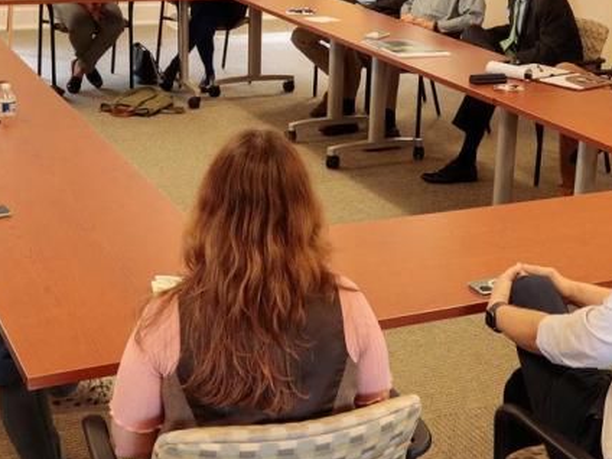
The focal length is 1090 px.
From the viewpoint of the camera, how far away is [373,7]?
6985 millimetres

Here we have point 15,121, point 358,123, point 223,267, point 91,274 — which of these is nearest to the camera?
point 223,267

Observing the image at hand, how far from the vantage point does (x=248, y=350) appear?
1.81m

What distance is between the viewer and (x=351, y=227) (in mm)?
2884

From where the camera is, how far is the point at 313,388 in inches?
74.4

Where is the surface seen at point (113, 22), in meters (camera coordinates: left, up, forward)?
(1.26, 1.36, 7.19)

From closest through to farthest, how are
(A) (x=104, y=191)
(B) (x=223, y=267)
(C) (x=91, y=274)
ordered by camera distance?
1. (B) (x=223, y=267)
2. (C) (x=91, y=274)
3. (A) (x=104, y=191)

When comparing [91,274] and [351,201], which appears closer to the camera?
[91,274]

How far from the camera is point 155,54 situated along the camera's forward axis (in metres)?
8.33

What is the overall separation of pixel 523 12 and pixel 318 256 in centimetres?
411

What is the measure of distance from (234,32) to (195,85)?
2607mm

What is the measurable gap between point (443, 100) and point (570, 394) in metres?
5.33

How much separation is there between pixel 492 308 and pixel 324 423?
0.71 m

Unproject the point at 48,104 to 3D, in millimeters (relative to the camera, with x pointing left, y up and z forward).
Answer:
(947, 463, 4075)

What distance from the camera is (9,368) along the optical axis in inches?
103

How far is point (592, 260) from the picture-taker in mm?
2661

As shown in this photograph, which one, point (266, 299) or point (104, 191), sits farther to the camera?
point (104, 191)

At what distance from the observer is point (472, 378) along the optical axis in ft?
11.7

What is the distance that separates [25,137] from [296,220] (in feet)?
6.74

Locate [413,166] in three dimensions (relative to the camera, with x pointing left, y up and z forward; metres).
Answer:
(-0.58, 0.34, 5.83)

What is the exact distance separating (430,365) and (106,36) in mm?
4294

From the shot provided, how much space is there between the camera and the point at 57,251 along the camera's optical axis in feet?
8.78
